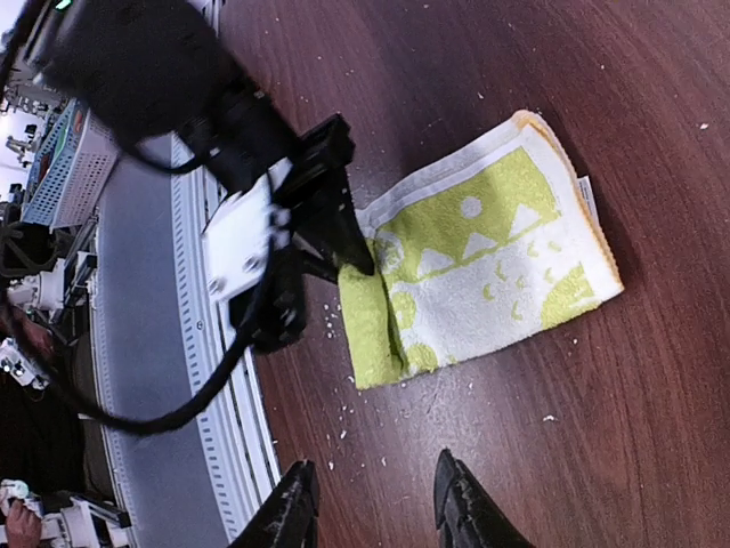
In three-dimensional space, how far apart are the spot at (422, 279) and the spot at (307, 436)?
a) 6.8 in
b) 14.2 in
c) 3.3 in
d) 29.6 in
a)
is the camera less than 30 in away from the spot at (307, 436)
a) No
b) Yes
b)
Could you tell me how far apart the spot at (549, 529) and the spot at (394, 19) really are?
a) 80.3 in
b) 36.8 in
c) 16.8 in
d) 7.7 in
c)
Which is nearer to us in this shot, the spot at (422, 279) or the spot at (224, 16)?
a) the spot at (224, 16)
b) the spot at (422, 279)
b)
Is the spot at (394, 19) more than 9 in from where the picture was taken?
a) Yes
b) No
a)
So how far away from us is the spot at (461, 228) in this picture?
a) 18.4 in
b) 2.5 in
c) 4.9 in
d) 9.5 in
d)
At what distance from the camera does the spot at (470, 275) appear?
a) 18.2 in
b) 4.7 in
c) 9.2 in
c)
